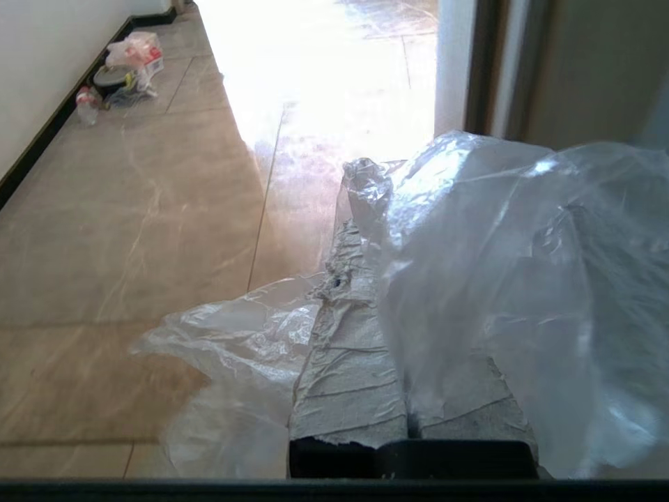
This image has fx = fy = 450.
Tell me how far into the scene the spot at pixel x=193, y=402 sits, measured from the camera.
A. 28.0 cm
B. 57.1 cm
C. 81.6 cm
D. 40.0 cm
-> C
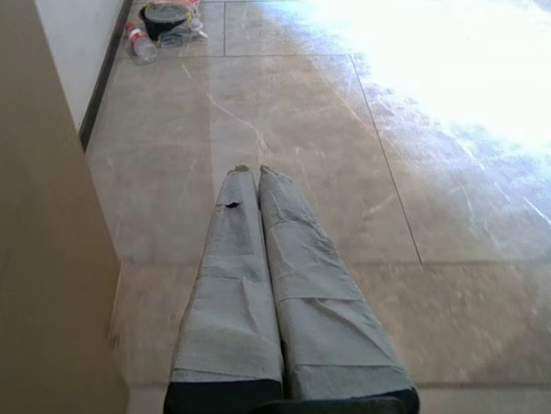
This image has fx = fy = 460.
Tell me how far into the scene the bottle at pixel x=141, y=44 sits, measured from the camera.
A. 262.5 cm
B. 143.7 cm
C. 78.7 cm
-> B
